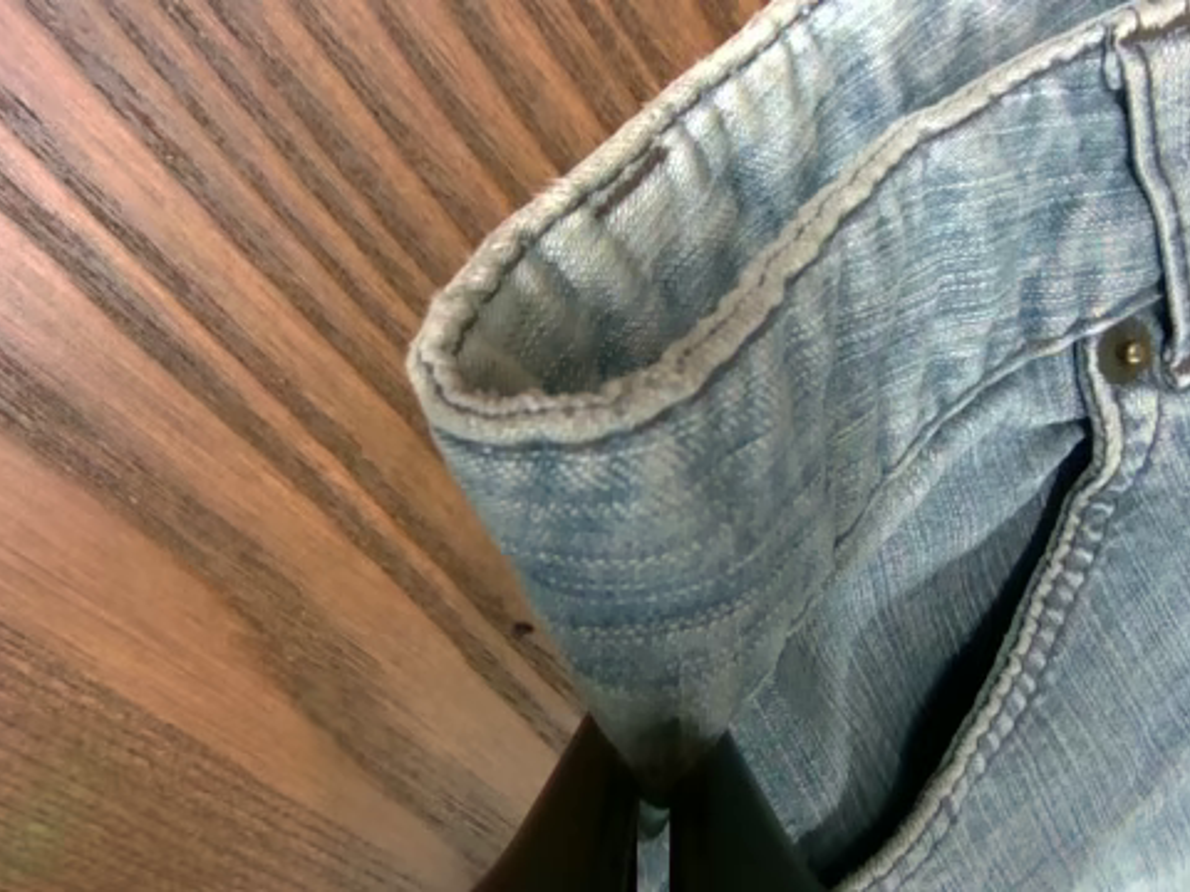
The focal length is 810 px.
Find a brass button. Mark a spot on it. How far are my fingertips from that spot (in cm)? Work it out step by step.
Where the fingertips would meet: at (653, 733), depth: about 9.5 cm
Brass button: at (1124, 343), depth: about 12.8 cm
Ahead = object depth - fingertip depth = 12.8 - 9.5 = 3.3 cm
Right of the fingertips: about 7.5 cm
Down from the fingertips: about -5.1 cm
Straight-line distance = sqrt(ahead^2 + right^2 + down^2) = sqrt(3.3^2 + 7.5^2 + (-5.1)^2) = 9.7 cm
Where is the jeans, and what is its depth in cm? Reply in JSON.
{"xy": [933, 380], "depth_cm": 12.1}
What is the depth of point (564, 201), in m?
0.096
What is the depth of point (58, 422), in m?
0.105
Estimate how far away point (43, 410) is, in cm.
10.4
